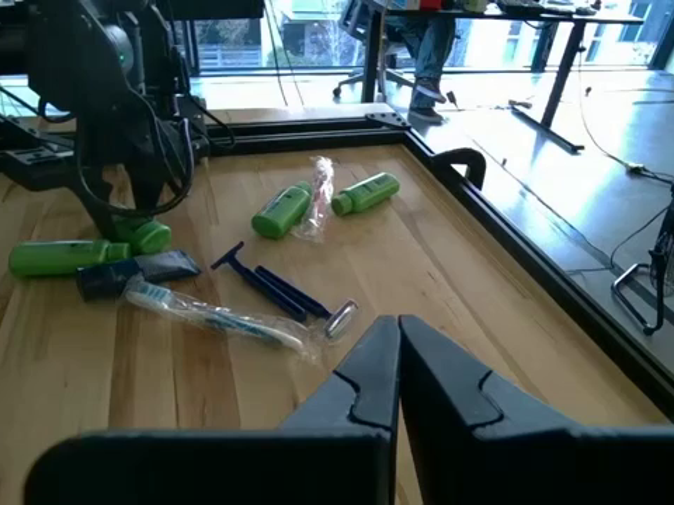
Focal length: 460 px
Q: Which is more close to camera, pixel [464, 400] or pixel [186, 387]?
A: Pixel [464, 400].
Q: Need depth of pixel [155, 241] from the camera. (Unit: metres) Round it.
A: 0.46 m.
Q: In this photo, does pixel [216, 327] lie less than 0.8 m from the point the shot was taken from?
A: Yep.
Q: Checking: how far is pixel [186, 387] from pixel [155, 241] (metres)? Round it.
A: 0.18 m.
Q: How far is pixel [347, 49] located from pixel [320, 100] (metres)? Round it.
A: 0.62 m.
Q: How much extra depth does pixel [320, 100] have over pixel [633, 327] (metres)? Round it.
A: 1.66 m.
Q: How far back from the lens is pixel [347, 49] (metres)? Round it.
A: 3.58 m.
